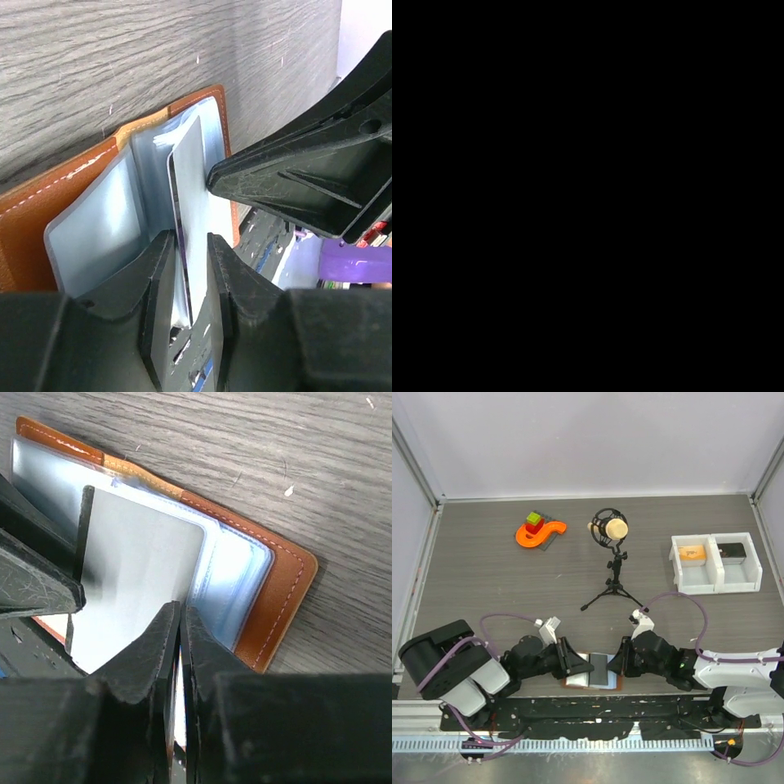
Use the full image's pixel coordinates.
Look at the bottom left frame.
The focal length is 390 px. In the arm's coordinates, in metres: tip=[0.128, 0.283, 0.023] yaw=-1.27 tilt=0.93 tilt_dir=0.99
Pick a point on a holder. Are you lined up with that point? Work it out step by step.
Holder: pixel (286, 578)
Spot straight below the gripper: (196, 607)
Offset right in the picture: about 0.040 m
Offset up in the picture: about 0.019 m
Picture right, in the arm's axes = (cos(yaw), sin(yaw)) = (cos(-1.27), sin(-1.27)) = (0.296, -0.955)
Picture up, in the arm's axes = (-sin(yaw), cos(yaw)) = (0.955, 0.296)
Move = offset right * picture right + offset up * picture up = 0.040 * (0.296, -0.955) + 0.019 * (0.955, 0.296) = (0.030, -0.033) m
Goal = tip + move = (0.128, 0.283) + (0.030, -0.033) = (0.158, 0.250) m
Length of the move = sqrt(0.030^2 + (-0.033)^2) = 0.045 m
Lined up (within 0.02 m)? 0.045 >= 0.02, so no
